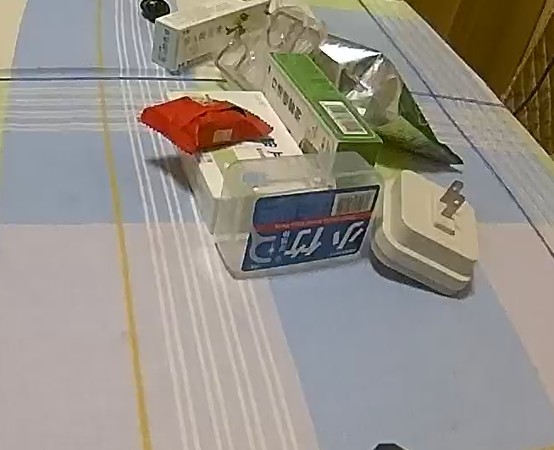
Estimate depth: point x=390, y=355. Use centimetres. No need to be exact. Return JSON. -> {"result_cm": 32}
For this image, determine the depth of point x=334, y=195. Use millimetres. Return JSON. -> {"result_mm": 329}
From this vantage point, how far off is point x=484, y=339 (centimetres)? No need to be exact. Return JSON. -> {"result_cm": 35}
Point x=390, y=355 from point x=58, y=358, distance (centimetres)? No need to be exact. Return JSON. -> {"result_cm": 17}
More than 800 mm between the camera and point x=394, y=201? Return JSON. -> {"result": false}
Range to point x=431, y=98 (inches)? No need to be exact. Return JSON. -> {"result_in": 22}
